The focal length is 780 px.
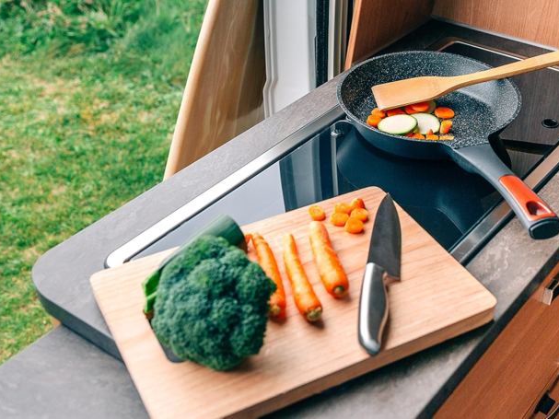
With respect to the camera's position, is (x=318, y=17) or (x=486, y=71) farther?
(x=318, y=17)

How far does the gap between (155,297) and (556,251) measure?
45 centimetres

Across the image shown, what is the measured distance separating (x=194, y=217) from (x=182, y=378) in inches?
10.5

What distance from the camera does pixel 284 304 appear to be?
2.46 ft

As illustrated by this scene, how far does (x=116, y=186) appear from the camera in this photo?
247 cm

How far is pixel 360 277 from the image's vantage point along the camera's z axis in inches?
31.1

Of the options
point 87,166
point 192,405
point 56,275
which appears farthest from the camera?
point 87,166

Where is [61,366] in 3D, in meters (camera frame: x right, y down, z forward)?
(-0.21, 0.15, 0.78)

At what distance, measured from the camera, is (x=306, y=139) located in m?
1.06

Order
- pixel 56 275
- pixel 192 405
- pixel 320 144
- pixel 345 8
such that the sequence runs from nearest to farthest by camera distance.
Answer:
pixel 192 405
pixel 56 275
pixel 320 144
pixel 345 8

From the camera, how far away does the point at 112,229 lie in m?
0.92

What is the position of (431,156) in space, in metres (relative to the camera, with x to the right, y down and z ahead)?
(0.20, -0.07, 1.00)

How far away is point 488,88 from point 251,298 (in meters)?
0.62

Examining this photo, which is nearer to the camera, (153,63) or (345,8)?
(345,8)

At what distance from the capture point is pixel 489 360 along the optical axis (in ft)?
2.72

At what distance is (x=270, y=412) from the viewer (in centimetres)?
69

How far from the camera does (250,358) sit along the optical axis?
0.70 m

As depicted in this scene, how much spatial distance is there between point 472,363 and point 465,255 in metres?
0.14

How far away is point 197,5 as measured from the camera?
111 inches

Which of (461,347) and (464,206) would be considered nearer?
(461,347)

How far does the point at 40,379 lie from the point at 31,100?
224cm

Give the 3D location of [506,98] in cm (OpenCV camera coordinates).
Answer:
(32, -16, 108)

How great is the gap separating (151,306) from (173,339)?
0.09 meters
